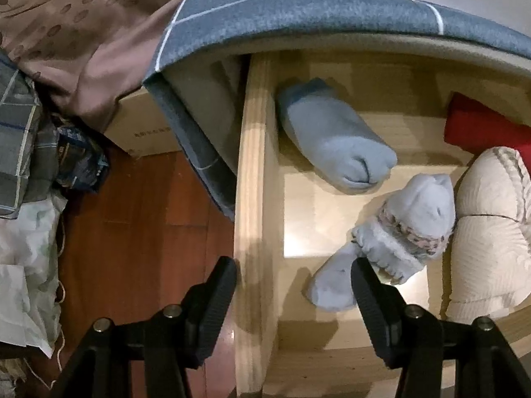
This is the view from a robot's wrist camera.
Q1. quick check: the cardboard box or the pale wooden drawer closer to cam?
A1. Pretty sure it's the pale wooden drawer.

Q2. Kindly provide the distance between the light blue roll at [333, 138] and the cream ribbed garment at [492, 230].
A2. About 0.14 m, straight-line.

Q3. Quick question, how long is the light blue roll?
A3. I'd put the light blue roll at 0.11 m.

